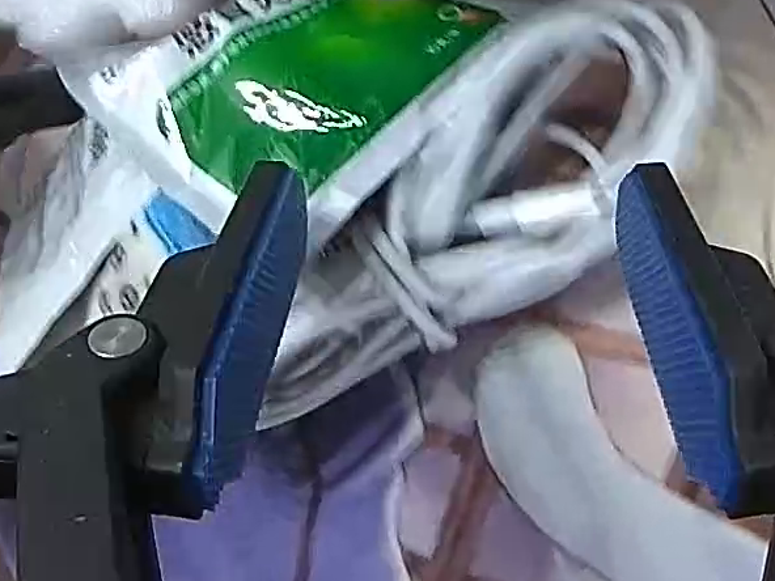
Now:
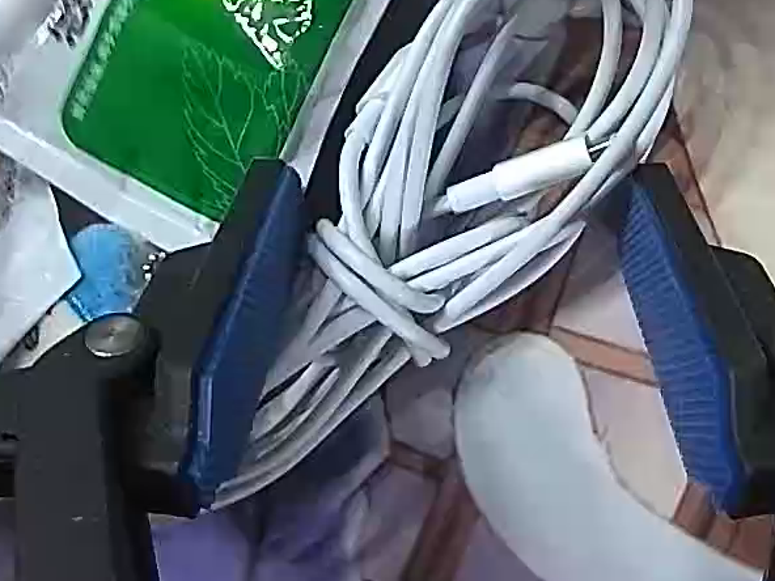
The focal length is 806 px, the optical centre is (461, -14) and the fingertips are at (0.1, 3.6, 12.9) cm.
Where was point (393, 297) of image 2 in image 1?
[417, 292]
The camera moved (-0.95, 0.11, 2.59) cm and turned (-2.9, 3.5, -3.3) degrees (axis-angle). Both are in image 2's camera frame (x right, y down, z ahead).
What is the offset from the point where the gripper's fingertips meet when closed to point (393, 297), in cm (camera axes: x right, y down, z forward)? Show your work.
Match in image 1: (417, 292)
Lens distortion: large, but it has little effect on this depth
Without the rotation = (417, 292) rotated by (2.9, -3.5, 3.3) degrees = (352, 243)
Parallax in y = 243 - 297 = -54 px
Pixels from centre = 243 - (-14) = 257 px
Depth = (focal length * move down - pixels from centre * move ahead) / parallax = (806 * 0.11 - 257 * 2.59) / (-54) = (88.66 - 665.63) / (-54) = -576.97 / (-54) = 10.7 cm
Right of the camera ~ -1.0 cm
Down from the camera ~ 4.4 cm
Offset = (right, down, depth) - fingertips = (-1.0, 4.4, 10.7) - (0.1, 3.6, 12.9) = (-1.1, 0.8, -2.2) cm
Is that point where the fingertips would close? yes
